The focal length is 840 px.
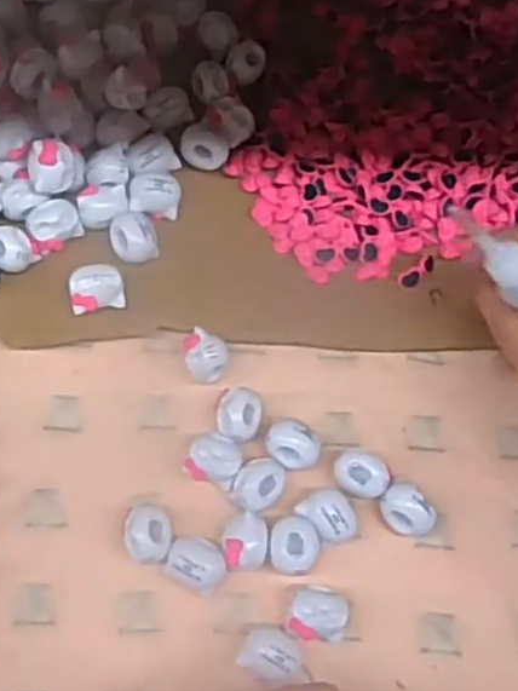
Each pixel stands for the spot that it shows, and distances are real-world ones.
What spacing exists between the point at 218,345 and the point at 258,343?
2.9 centimetres

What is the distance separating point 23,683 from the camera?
34.6cm

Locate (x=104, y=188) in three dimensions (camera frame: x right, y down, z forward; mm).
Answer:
(-77, -78, 410)

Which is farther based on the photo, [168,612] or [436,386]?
[436,386]

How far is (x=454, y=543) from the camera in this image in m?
0.395

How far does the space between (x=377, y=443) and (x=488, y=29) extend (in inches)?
9.86

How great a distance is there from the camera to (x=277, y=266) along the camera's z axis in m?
0.422

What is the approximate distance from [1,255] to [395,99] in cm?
22.8

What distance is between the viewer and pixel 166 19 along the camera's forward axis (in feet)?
1.496

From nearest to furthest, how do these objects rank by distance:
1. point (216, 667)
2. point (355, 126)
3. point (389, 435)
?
point (216, 667)
point (389, 435)
point (355, 126)

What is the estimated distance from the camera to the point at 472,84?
0.475 metres

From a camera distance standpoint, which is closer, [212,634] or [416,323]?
[212,634]

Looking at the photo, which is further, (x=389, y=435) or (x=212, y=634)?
(x=389, y=435)

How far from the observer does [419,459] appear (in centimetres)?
40.8

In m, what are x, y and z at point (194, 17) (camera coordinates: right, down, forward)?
(-0.037, -0.184, 0.470)

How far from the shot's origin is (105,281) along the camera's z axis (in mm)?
393

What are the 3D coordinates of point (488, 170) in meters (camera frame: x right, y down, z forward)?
(0.119, -0.092, 0.449)

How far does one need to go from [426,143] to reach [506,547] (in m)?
0.211

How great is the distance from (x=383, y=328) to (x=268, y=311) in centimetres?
5.8

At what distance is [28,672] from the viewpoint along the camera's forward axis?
1.140 ft

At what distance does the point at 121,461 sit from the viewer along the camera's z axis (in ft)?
1.271

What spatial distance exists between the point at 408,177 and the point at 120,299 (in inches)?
6.51

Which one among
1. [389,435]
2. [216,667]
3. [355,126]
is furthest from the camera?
[355,126]
